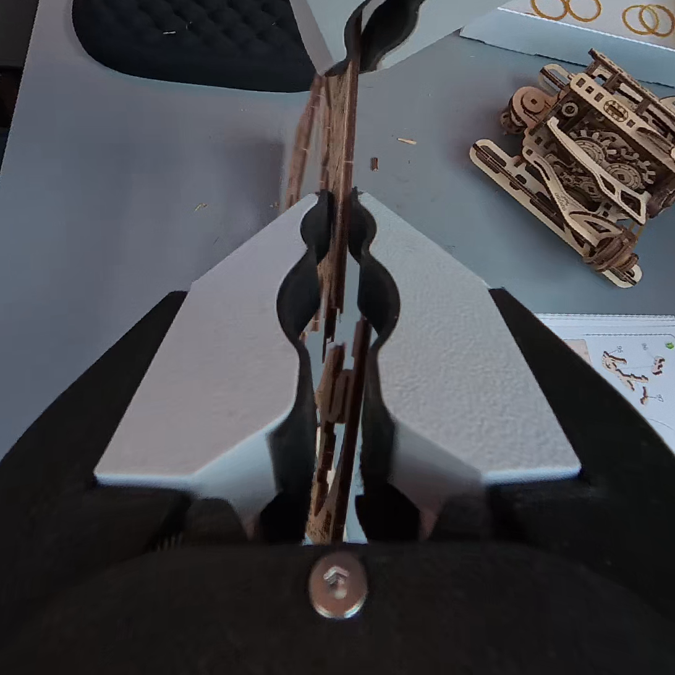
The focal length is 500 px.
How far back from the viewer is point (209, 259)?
29.1 centimetres

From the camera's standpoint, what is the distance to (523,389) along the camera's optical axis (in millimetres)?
78

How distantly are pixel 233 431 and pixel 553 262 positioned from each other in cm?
28.6

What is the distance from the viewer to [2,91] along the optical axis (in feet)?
1.769

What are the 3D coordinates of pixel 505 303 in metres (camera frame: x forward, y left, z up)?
(0.092, -0.031, 0.007)

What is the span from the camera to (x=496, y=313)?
9.0cm

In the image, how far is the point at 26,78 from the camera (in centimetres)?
29.1

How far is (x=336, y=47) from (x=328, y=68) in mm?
13

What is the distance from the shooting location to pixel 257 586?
0.056 meters

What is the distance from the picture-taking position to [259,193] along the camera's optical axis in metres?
0.298

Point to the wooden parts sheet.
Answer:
(334, 133)

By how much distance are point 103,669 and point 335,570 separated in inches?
0.88

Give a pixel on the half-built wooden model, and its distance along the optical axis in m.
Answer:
(601, 159), 0.257 m

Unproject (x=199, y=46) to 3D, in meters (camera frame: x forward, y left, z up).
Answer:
(0.284, 0.087, 0.184)

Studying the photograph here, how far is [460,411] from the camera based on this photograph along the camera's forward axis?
0.076 meters
